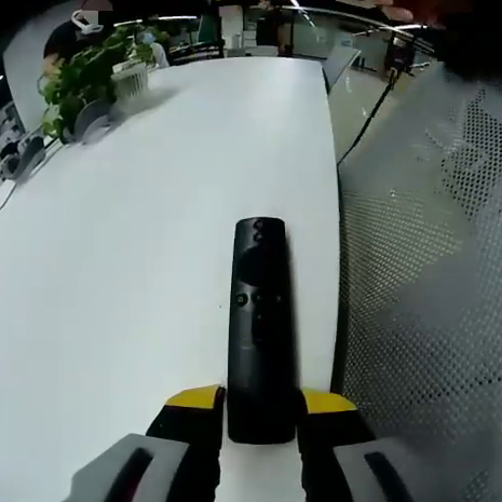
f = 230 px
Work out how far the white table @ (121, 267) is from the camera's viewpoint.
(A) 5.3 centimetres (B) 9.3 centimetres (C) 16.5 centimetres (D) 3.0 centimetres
C
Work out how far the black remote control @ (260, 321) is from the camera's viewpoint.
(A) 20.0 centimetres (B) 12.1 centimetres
B
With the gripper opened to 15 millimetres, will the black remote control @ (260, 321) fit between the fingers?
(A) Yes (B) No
B
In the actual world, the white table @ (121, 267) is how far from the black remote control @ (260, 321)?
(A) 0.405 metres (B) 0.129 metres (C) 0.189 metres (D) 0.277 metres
B
